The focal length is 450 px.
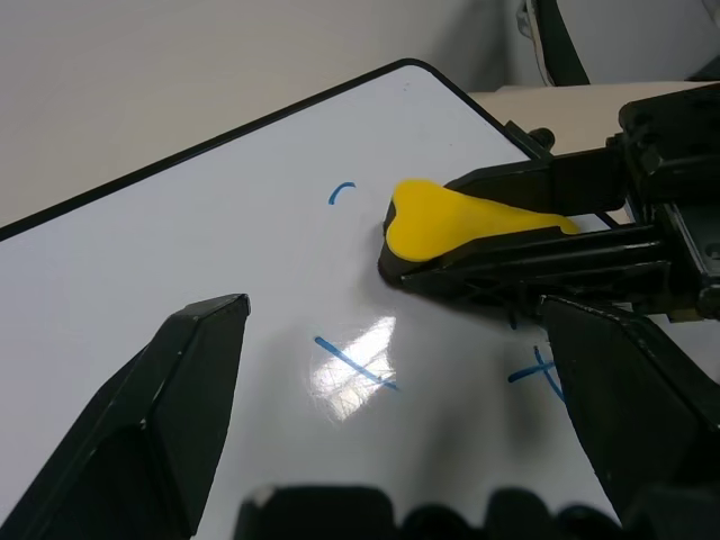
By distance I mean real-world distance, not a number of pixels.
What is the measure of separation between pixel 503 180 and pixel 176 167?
0.119 m

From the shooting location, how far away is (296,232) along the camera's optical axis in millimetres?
160

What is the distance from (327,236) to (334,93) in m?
0.081

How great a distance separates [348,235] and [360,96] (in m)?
0.079

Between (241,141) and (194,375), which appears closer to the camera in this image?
(194,375)

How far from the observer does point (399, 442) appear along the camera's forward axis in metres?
0.129

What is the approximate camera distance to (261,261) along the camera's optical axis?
152mm

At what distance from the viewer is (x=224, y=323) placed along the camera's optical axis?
0.285ft

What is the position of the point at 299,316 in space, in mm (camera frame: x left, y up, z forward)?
(19, -14, 144)

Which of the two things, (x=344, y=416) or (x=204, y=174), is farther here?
(x=204, y=174)

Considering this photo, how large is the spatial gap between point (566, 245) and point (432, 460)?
0.073m

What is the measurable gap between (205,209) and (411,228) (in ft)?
0.242

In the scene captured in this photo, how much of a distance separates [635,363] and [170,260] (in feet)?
0.431

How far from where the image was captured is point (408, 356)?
0.144 metres

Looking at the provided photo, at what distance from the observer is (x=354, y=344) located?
14.3 cm

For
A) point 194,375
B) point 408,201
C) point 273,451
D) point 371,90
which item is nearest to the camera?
point 194,375

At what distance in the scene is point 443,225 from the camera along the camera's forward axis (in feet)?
0.473

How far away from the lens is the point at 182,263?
0.475 feet

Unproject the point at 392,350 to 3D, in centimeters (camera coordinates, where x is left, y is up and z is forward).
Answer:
(-1.1, -2.5, 14.4)

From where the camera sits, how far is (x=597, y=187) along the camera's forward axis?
5.76 inches

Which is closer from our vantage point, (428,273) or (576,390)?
(576,390)

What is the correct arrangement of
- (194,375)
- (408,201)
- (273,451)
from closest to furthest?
1. (194,375)
2. (273,451)
3. (408,201)

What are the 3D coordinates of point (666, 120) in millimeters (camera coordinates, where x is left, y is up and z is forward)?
(-86, 43, 120)
